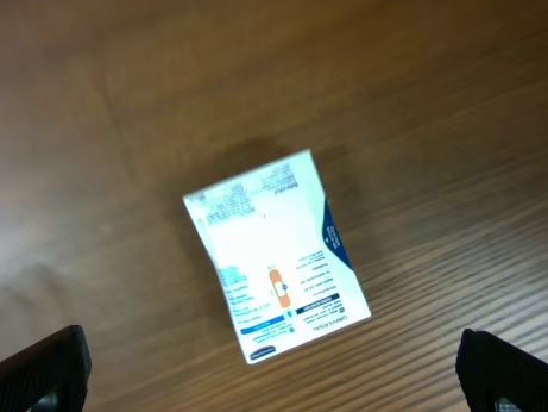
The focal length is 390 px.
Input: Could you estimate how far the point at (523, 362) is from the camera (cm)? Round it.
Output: 7 cm.
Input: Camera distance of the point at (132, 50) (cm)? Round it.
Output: 26 cm.
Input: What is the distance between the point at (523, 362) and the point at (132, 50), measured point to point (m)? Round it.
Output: 0.27 m.
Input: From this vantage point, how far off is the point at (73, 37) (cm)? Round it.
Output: 26 cm.
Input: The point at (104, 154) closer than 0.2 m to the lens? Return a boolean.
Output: False
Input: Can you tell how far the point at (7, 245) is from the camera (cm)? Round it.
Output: 26 cm.
